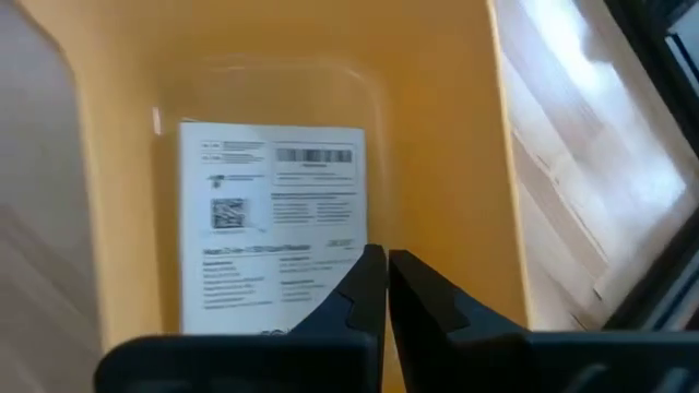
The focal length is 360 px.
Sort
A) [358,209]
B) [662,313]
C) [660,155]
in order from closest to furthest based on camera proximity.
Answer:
[358,209], [662,313], [660,155]

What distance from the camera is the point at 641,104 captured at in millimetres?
258

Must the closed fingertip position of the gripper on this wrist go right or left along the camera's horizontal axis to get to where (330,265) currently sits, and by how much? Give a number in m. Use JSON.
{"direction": "left", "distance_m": 0.023}

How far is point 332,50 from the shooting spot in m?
0.180

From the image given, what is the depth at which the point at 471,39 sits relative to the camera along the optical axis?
5.35 inches

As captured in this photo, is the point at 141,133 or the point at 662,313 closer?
the point at 141,133

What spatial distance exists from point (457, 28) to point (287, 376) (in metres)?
0.143

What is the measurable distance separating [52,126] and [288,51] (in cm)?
10.9

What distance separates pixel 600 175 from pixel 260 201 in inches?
8.99

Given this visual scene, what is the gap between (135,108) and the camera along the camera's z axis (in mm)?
149

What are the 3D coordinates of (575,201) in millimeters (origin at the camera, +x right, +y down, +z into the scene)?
(146, 2, 236)

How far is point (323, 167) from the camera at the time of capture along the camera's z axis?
0.169 metres

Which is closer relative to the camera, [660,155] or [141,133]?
[141,133]

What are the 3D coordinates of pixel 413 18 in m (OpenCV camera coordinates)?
(0.024, -0.078, 0.152)

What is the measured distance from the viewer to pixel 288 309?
160 mm

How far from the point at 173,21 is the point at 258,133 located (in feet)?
0.177

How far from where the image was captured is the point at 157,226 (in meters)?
0.159

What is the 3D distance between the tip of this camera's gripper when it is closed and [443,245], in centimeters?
6.2

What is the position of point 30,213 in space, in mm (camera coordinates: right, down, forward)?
(-138, 6, 148)

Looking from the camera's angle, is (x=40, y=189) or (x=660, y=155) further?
(x=660, y=155)

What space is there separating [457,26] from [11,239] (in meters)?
0.202

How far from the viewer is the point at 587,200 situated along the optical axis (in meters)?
0.239

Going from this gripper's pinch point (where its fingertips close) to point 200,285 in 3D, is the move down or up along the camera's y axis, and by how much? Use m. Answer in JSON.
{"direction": "down", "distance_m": 0.019}

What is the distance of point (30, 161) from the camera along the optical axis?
0.149 meters

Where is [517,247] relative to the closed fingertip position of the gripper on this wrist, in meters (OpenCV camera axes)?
(0.046, -0.001, 0.016)

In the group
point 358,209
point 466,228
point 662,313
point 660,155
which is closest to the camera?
point 466,228

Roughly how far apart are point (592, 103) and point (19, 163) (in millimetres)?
326
